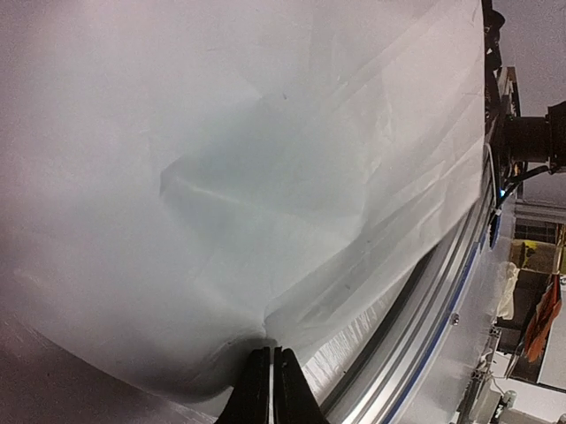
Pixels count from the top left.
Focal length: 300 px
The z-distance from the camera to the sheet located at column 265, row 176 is 89 millimetres.
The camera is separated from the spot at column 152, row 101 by 63 millimetres.
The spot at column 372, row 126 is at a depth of 122 millimetres.
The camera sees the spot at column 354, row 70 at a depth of 112 millimetres.
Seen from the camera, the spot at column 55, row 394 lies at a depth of 54 millimetres.
